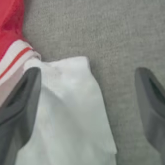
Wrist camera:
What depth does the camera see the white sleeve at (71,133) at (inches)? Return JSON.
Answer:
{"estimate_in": 5.6}
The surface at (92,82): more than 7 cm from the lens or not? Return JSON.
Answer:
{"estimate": true}
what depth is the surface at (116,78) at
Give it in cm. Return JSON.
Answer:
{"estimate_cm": 15.2}
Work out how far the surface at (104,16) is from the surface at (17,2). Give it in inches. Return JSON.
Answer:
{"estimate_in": 3.1}
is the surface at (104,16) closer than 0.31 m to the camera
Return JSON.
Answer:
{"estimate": true}
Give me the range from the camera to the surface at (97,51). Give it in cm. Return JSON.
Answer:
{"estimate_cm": 16.3}
